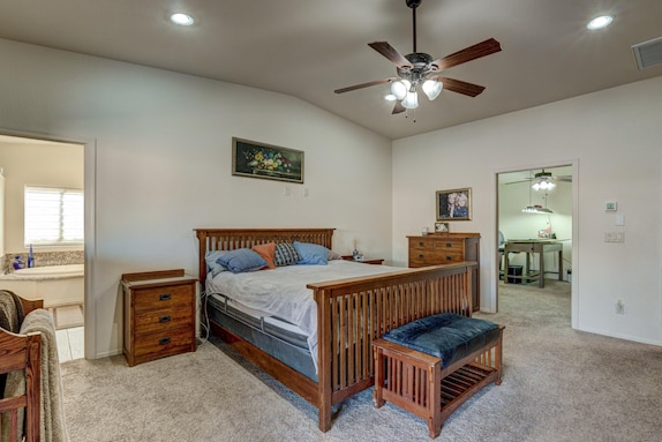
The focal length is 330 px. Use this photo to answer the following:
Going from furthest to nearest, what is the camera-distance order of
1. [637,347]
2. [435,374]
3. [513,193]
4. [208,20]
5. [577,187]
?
[513,193], [577,187], [637,347], [208,20], [435,374]

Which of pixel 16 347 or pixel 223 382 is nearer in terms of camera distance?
pixel 16 347

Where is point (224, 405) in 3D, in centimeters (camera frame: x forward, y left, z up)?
(240, 78, -135)

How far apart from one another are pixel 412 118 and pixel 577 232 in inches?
106

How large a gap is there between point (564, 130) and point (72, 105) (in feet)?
18.1

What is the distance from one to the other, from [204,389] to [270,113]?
133 inches

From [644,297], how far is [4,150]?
29.0 feet

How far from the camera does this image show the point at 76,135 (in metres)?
3.17

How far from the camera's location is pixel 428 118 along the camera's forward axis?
502 centimetres

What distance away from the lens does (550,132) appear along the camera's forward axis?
432 centimetres

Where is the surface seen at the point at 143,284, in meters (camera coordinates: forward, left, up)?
(3.14, 1.77, -0.60)

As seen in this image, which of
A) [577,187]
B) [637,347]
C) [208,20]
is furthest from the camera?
[577,187]

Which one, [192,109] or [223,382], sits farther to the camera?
[192,109]

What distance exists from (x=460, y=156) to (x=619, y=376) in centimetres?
344

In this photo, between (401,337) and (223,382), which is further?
(223,382)

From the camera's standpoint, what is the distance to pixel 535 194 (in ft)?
27.5

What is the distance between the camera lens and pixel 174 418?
7.39 ft

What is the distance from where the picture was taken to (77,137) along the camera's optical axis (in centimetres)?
318

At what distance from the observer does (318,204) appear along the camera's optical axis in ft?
16.7

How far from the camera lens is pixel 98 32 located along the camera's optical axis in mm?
2837

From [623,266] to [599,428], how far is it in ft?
8.12

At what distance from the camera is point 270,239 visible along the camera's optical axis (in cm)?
444

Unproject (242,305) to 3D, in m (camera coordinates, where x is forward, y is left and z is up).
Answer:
(3.04, 0.81, -0.77)
